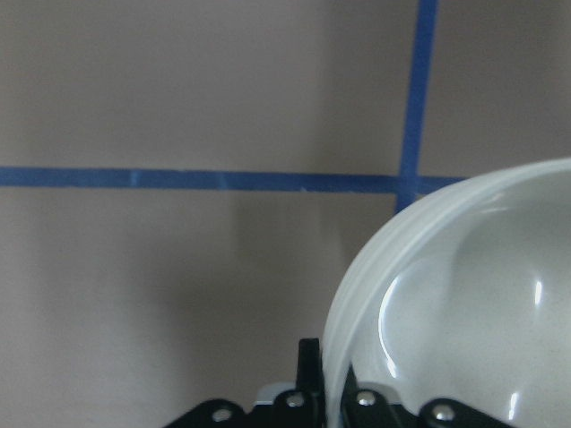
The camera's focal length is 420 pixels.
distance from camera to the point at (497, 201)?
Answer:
18.1cm
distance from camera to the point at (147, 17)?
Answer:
19.8cm
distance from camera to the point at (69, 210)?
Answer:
20.8cm
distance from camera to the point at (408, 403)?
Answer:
19.4cm
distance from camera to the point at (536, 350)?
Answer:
19.5cm
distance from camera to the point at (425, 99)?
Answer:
22.1cm
